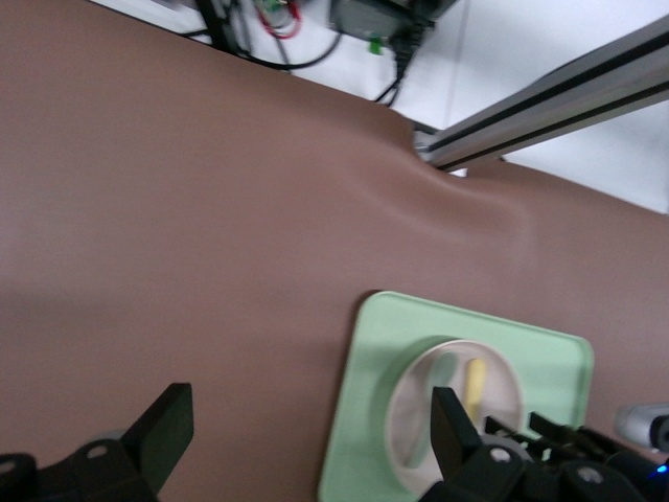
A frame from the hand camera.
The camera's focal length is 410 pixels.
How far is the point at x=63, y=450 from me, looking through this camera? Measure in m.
0.371 m
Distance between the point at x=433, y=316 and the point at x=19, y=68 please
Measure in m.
0.498 m
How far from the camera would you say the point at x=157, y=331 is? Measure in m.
0.402 m
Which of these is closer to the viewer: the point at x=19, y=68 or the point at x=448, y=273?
The point at x=19, y=68
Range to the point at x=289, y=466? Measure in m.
0.443 m
